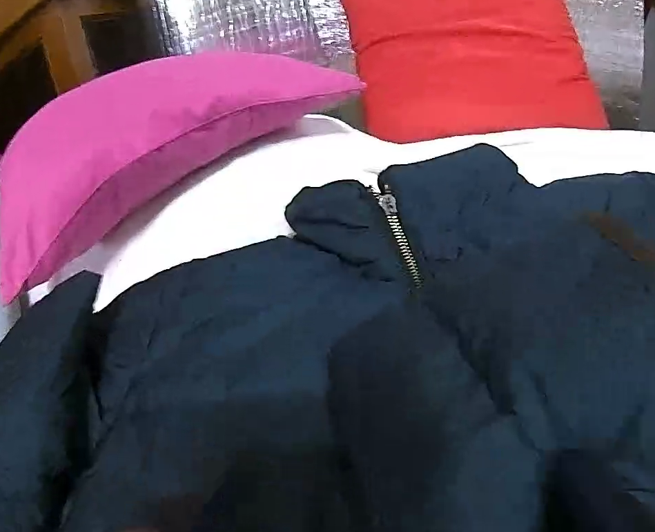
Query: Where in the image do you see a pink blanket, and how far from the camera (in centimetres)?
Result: There isn't a pink blanket in this view.
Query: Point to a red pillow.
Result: column 471, row 49
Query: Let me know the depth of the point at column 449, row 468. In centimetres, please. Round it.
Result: 11 cm.
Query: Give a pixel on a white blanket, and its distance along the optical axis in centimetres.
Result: column 609, row 154, 40 cm
